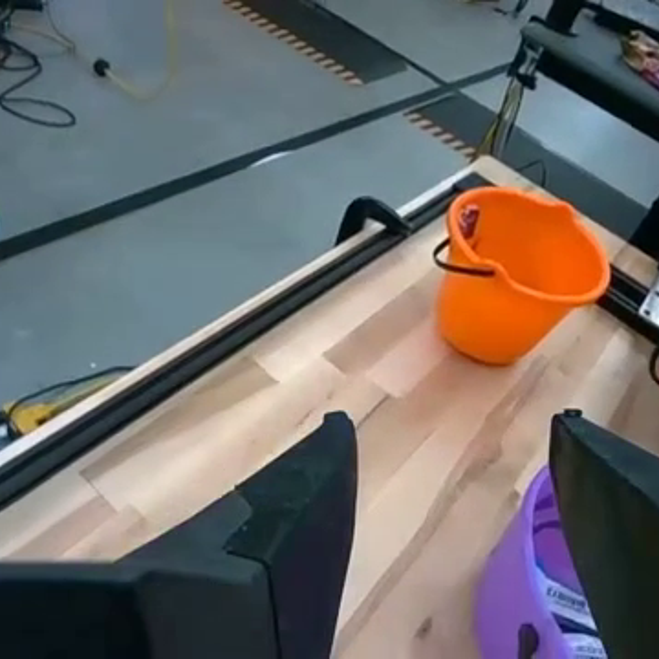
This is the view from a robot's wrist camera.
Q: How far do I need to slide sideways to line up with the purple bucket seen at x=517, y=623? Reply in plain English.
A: In the left-right direction, the purple bucket is displaced from the claw by 0.059 m right.
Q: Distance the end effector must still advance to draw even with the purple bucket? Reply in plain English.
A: The axial distance from the jaws to the purple bucket is 0.180 m.
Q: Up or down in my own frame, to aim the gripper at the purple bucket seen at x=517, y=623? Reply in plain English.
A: In the gripper's frame, pointing straight at the purple bucket seen at x=517, y=623 requires the gripper to move down.
